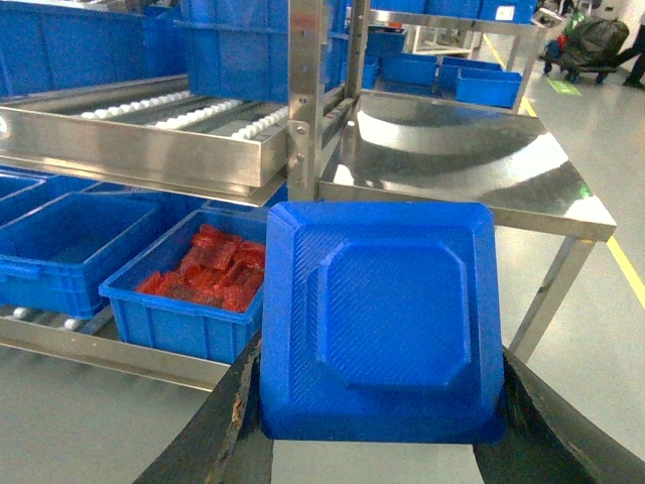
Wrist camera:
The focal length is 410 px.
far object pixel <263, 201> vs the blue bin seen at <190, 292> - the blue bin seen at <190, 292>
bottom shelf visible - yes
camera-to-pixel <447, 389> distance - 70mm
